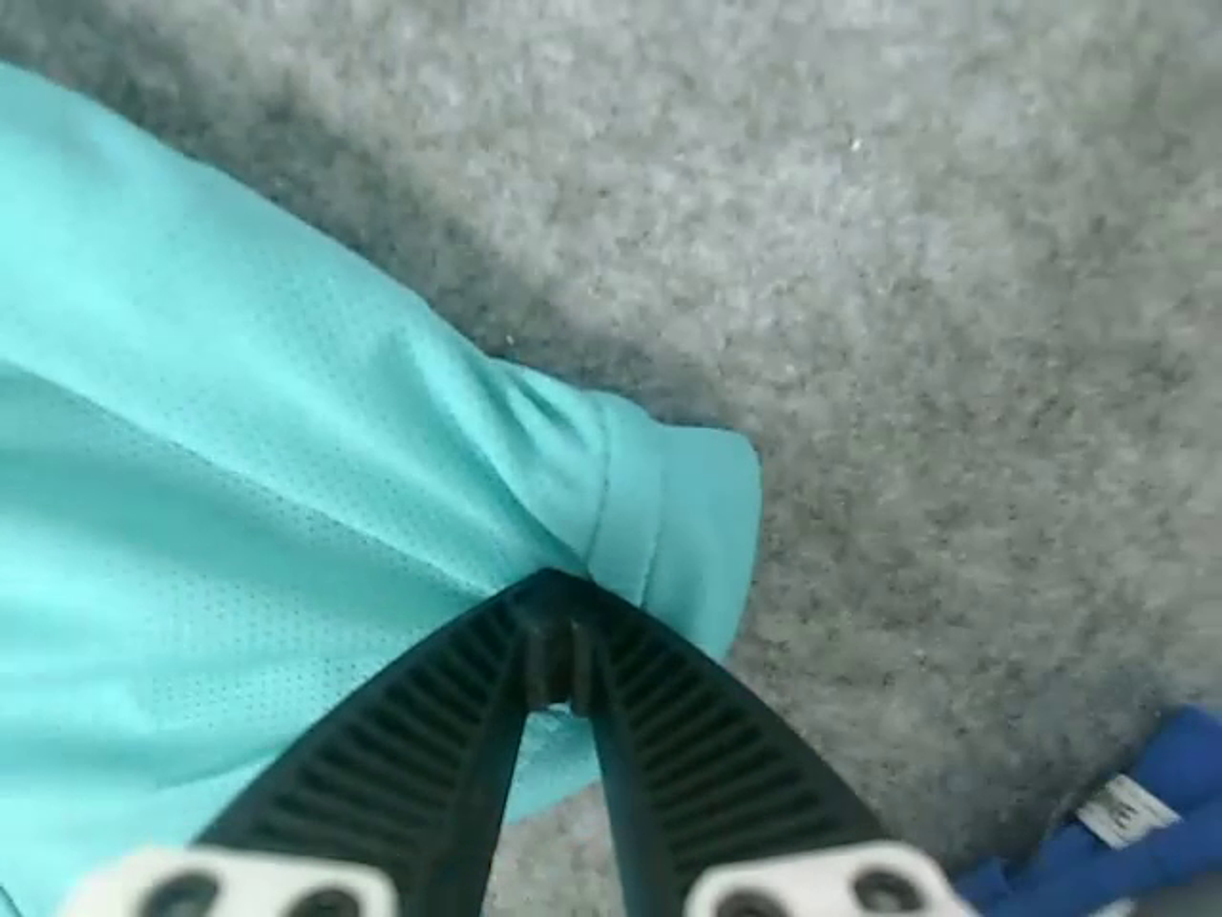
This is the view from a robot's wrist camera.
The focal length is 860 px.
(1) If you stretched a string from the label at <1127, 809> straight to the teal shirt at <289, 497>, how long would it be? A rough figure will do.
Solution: 134 mm
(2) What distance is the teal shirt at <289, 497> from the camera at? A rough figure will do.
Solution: 115 mm
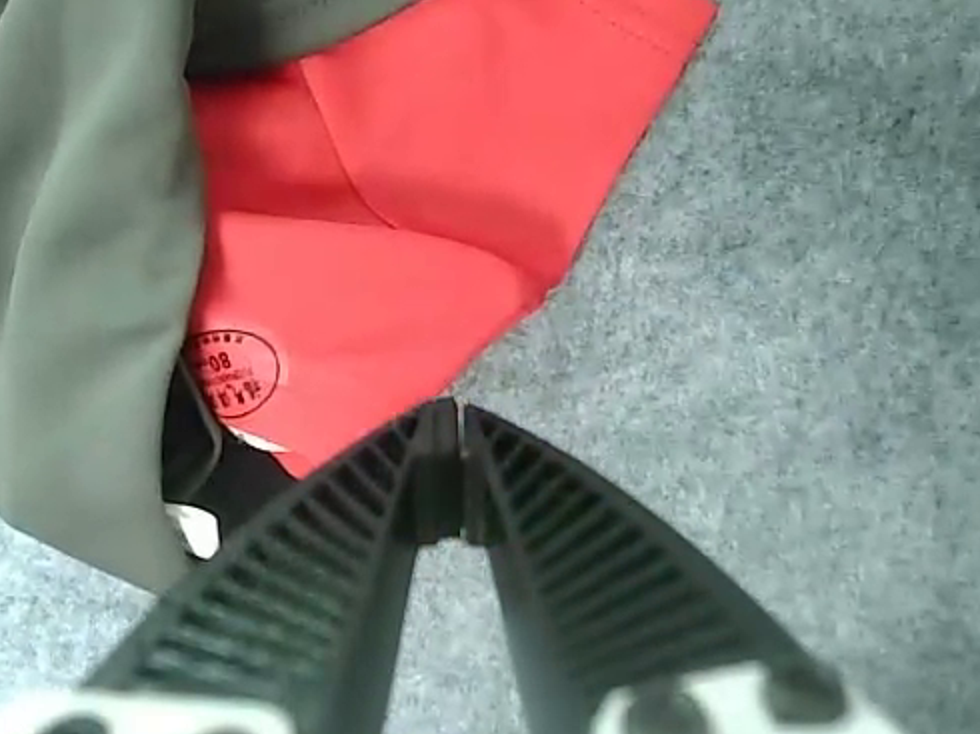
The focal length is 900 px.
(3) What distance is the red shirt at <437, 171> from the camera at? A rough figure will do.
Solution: 236 mm
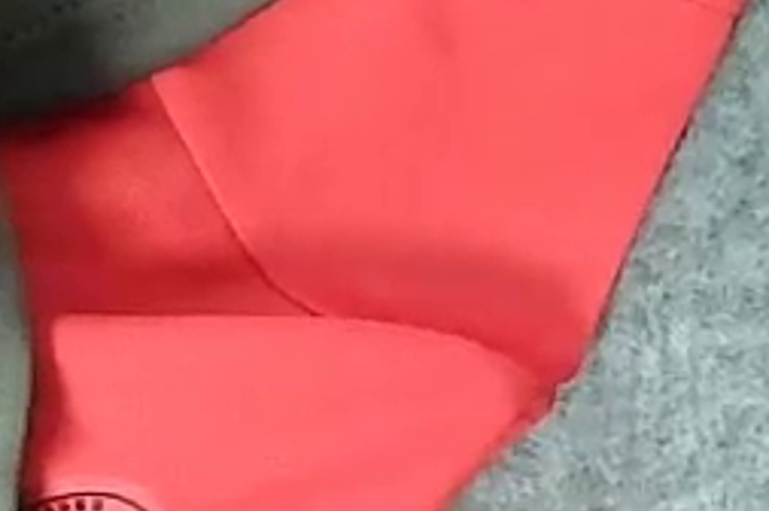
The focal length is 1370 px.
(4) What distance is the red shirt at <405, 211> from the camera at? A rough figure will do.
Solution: 238 mm
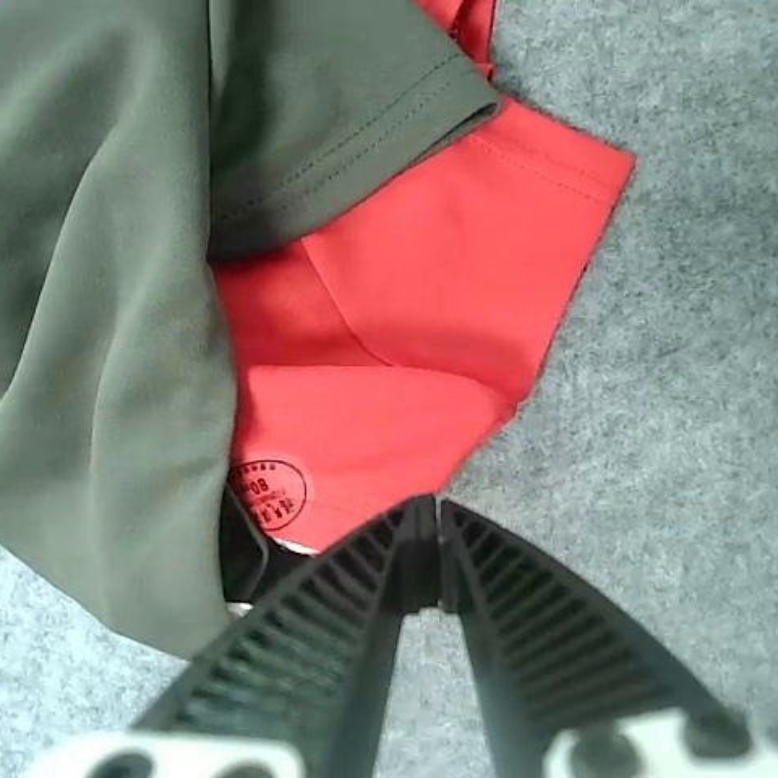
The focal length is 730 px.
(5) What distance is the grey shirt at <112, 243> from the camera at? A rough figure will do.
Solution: 201 mm
